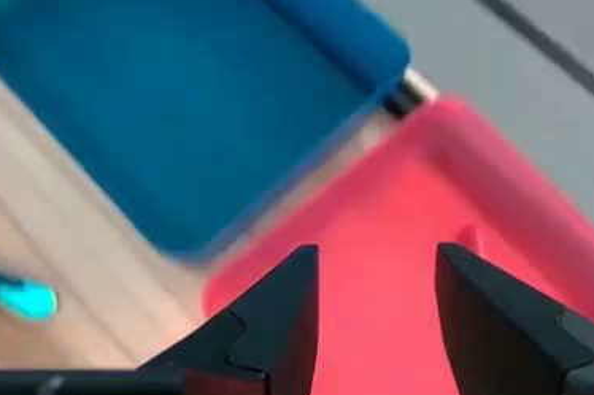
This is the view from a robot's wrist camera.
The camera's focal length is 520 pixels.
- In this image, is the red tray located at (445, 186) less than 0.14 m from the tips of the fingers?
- No
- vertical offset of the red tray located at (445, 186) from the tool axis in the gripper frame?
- It's 7.1 cm down in the gripper's frame.
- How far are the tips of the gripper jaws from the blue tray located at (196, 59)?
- Distance is 28.5 cm.
